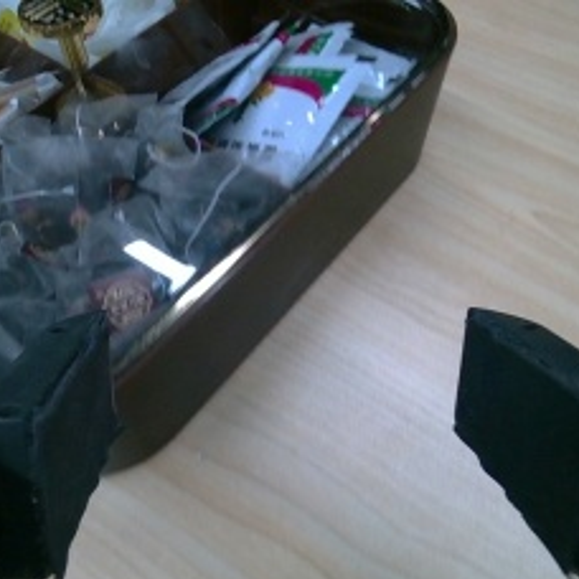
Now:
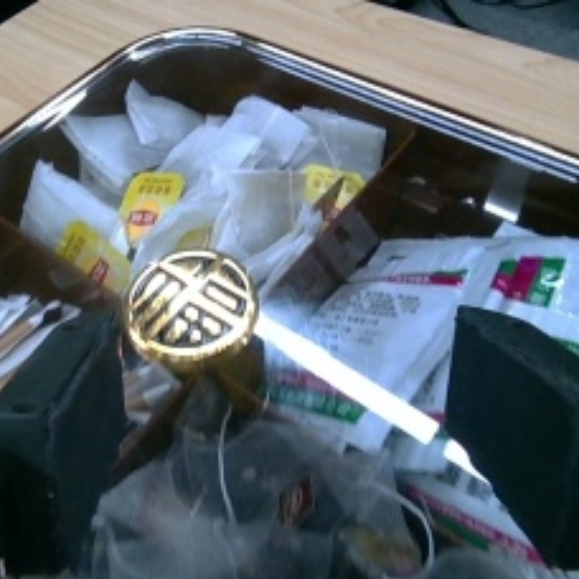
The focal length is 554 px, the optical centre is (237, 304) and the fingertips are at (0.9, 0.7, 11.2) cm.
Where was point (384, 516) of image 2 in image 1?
[171, 136]
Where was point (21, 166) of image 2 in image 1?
out of view
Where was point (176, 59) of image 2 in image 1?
out of view
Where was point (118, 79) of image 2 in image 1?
out of view
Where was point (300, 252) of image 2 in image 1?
[153, 21]
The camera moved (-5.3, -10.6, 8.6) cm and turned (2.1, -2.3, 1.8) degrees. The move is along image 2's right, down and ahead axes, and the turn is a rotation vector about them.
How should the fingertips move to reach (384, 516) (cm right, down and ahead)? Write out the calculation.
Same point in image 1: (171, 136)
Lens distortion: small
Without the rotation = (171, 136) rotated by (-2.1, 2.3, -1.8) degrees = (189, 160)
Disparity in y = 160 − 516 = -356 px
Pixels from centre = 160 − 304 = -144 px
Depth = (focal length × move down − pixels from centre × move ahead) / disparity = (554 × (-10.6) − (-144) × 8.6) / (-356) = (-5872.4 − (-1238.4)) / (-356) = -4634 / (-356) = 13.0 cm
Right of the camera = (x − centre x) × depth / focal length = (384 − 237) × 13.0 / 554 = 3.4 cm
Down from the camera = (y − centre y) × depth / focal length = (516 − 304) × 13.0 / 554 = 5.0 cm
Offset = (right, down, depth) − fingertips = (3.4, 5.0, 13.0) − (0.9, 0.7, 11.2) = (2.5, 4.3, 1.8) cm
Would closing now pinch that exact spot? no
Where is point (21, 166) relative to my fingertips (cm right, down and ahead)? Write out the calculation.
Same point in image 1: out of view, so can't triangulate
Depth by eye ≈ 21.9 cm
Right of the camera = (x − centre x) × depth / focal length = (21 − 237) × 21.9 / 554 = -8.5 cm
Down from the camera = (y − centre y) × depth / focal length = (166 − 304) × 21.9 / 554 = -5.5 cm
Offset = (right, down, depth) − fingertips = (-8.5, -5.5, 21.9) − (0.9, 0.7, 11.2) = (-9.4, -6.2, 10.7) cm
Would closing now pinch that exact spot? no
